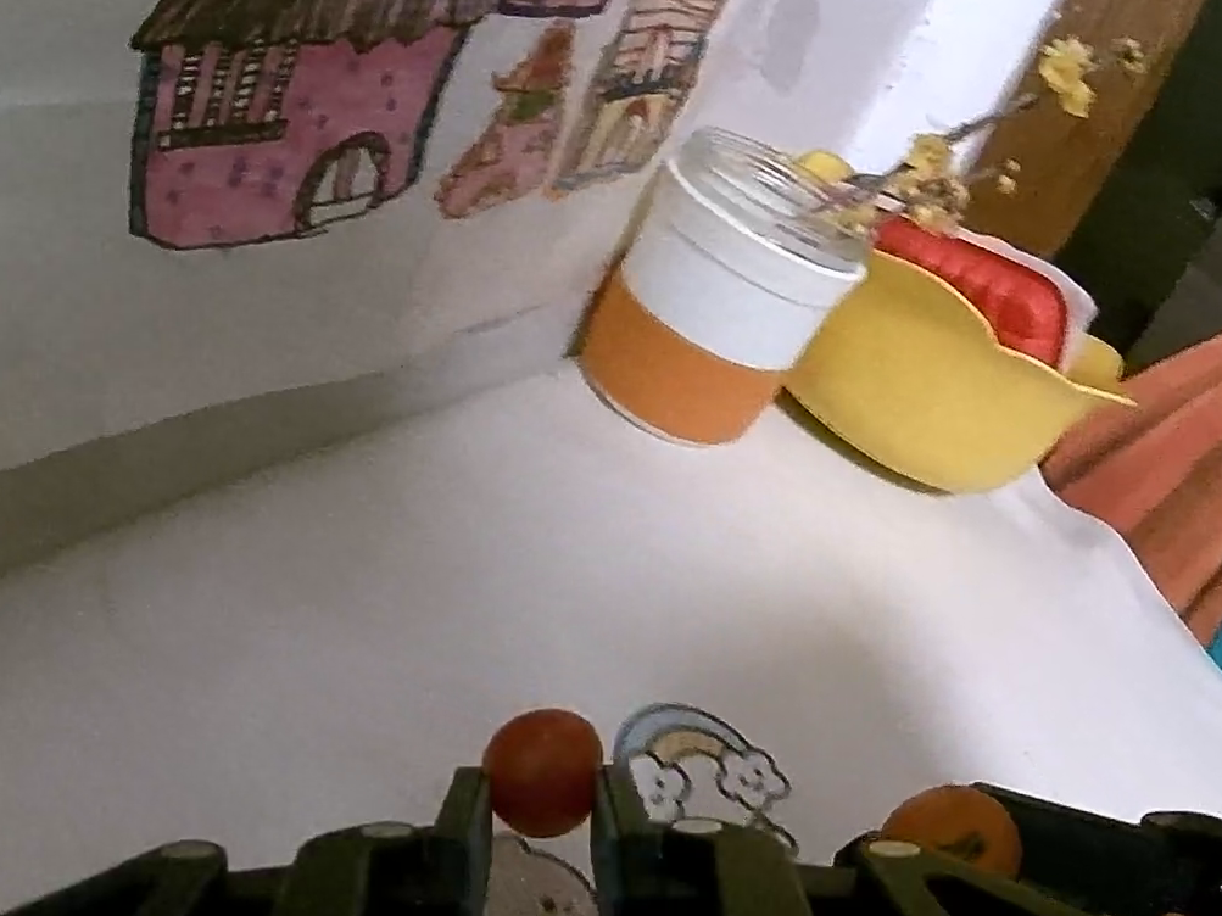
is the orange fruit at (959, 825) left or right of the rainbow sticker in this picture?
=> right
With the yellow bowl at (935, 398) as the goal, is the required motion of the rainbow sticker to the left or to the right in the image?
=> right
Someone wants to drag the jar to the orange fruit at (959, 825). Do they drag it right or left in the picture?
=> right
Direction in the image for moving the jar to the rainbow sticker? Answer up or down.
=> down
